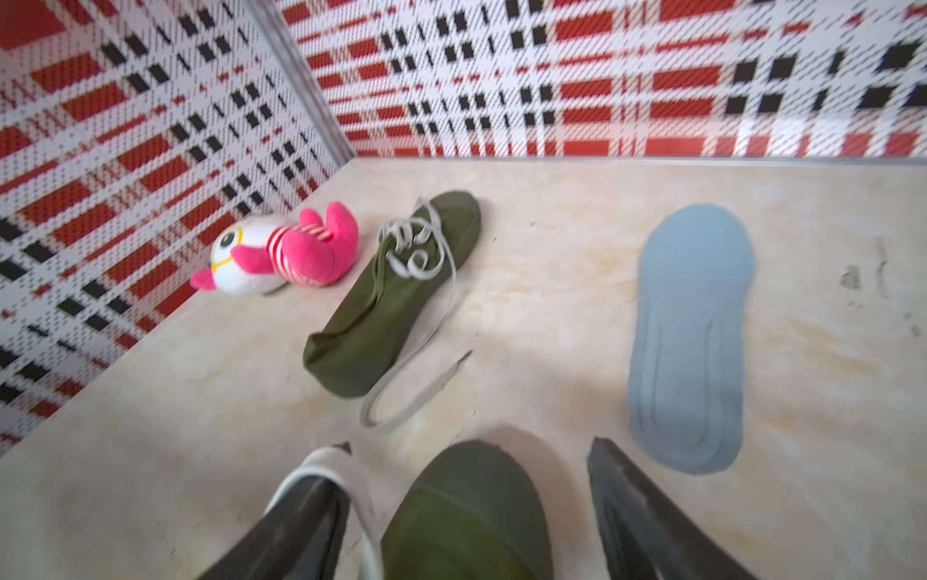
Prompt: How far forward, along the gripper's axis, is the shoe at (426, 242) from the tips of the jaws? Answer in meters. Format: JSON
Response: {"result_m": 0.267}

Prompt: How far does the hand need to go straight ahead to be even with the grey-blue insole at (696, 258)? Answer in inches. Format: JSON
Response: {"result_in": 8.2}

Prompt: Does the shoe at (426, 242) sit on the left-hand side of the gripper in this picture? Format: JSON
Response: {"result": true}

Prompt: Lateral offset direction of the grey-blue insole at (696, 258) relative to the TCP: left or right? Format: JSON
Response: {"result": "right"}

